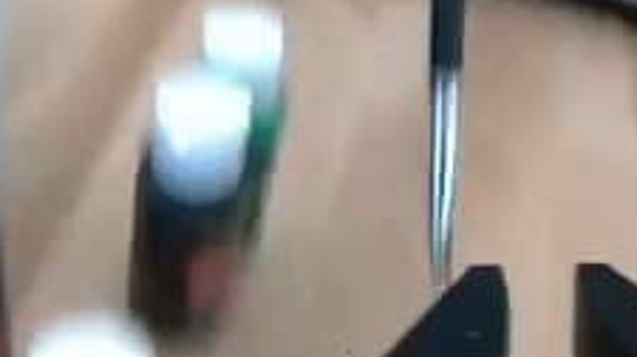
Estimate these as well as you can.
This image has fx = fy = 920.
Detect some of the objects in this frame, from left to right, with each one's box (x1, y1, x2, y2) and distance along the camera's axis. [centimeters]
1. small brown bottle: [127, 65, 258, 334]; 26.2 cm
2. small green bottle: [201, 0, 286, 241]; 27.6 cm

